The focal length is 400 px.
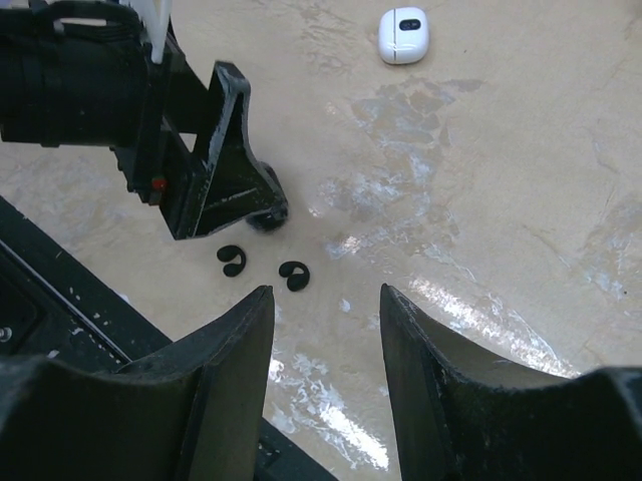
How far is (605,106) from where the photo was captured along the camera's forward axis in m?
0.318

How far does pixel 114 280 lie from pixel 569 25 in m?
0.469

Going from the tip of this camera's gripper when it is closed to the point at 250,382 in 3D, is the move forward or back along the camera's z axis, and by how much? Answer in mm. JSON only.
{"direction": "back", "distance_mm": 45}

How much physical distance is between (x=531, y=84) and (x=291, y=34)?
0.234 meters

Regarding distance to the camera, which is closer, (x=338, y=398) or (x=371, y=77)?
(x=338, y=398)

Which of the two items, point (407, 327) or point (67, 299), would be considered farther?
point (67, 299)

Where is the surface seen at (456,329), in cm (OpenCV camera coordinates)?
(9.6, 6.2, 29.5)

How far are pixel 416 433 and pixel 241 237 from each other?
0.285 m

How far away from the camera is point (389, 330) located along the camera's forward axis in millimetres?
121

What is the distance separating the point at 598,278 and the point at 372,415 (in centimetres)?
19.4

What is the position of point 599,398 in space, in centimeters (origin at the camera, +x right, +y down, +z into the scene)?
(2.3, 1.3, 3.3)

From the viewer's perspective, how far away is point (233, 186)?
0.784 feet

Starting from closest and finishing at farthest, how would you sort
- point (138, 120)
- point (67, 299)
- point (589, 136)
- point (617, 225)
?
1. point (138, 120)
2. point (617, 225)
3. point (589, 136)
4. point (67, 299)

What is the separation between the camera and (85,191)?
39.7 cm

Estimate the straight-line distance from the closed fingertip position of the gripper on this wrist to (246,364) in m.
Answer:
0.054

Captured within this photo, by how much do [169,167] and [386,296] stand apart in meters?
0.152

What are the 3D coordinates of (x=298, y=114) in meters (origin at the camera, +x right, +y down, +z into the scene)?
(-0.029, -0.125, 0.372)

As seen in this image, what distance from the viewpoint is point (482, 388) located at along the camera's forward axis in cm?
5.0

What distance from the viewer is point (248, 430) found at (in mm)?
103

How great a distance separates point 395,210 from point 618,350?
0.187 meters

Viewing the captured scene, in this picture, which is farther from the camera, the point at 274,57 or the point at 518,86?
the point at 274,57

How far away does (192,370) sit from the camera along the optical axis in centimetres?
7.0

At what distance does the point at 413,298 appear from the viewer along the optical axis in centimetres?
30.7

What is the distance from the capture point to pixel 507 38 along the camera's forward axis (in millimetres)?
351

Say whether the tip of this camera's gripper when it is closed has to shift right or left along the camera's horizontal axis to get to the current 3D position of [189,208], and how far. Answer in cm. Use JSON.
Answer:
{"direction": "left", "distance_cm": 7.4}

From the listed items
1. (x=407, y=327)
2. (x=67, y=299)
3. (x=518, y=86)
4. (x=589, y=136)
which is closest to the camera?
(x=407, y=327)

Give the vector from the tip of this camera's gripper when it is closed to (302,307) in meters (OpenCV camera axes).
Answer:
(-0.020, 0.031, 0.173)
